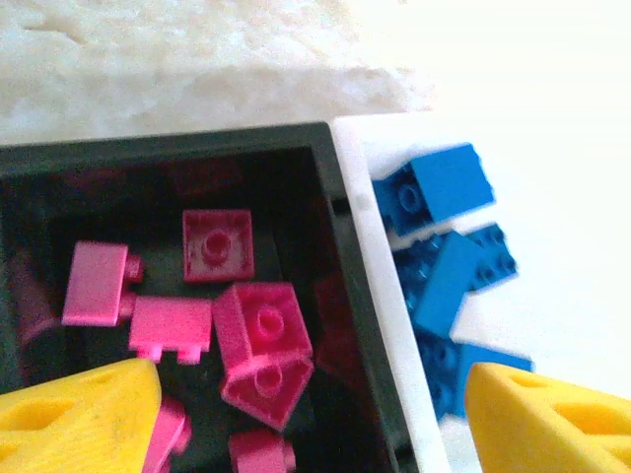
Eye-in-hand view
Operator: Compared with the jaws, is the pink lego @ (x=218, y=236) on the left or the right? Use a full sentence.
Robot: To center on the pink lego @ (x=218, y=236), the arm must translate left.
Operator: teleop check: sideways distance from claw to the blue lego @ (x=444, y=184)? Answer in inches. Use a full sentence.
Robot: The sideways correction needed to align the end effector with the blue lego @ (x=444, y=184) is 2.4 inches to the right.
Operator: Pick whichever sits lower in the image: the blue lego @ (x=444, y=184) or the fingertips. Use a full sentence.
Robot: In the image, the fingertips appear lower than the blue lego @ (x=444, y=184).
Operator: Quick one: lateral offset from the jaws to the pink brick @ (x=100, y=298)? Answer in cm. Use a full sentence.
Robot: The arm's lateral step to align the jaws with the pink brick @ (x=100, y=298) is 8.4 centimeters to the left.
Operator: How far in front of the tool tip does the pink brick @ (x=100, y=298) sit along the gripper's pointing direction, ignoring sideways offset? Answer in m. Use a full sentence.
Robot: Ignoring sideways offset, the pink brick @ (x=100, y=298) is ahead of the fingertips along the gripper's axis by 0.058 meters.
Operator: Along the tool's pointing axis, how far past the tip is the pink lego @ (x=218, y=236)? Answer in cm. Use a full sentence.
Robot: The forward offset of the pink lego @ (x=218, y=236) from the gripper's fingertips along the tool axis is 9.4 centimeters.
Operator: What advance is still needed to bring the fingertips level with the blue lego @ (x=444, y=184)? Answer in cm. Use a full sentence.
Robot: In the pointing direction, the distance still to close between the jaws and the blue lego @ (x=444, y=184) is 10.0 centimeters.
